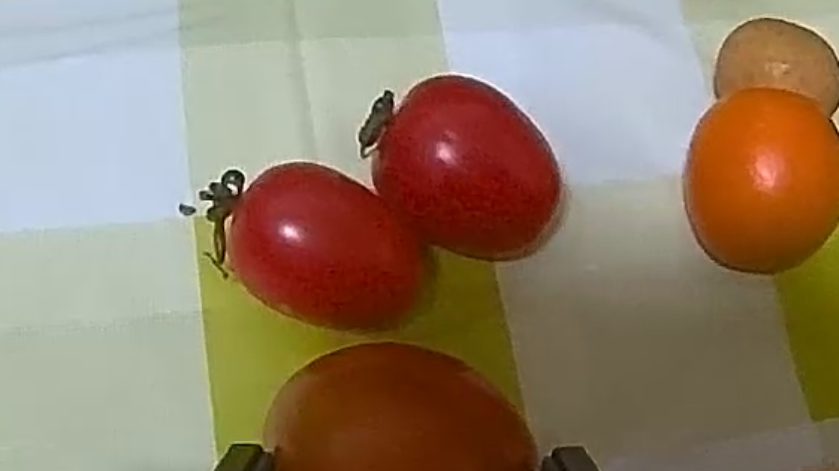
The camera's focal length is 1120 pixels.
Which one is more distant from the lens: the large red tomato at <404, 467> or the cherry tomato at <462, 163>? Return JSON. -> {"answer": "cherry tomato"}
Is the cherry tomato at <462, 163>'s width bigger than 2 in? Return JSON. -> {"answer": false}
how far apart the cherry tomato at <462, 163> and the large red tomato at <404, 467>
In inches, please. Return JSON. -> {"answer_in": 2.7}
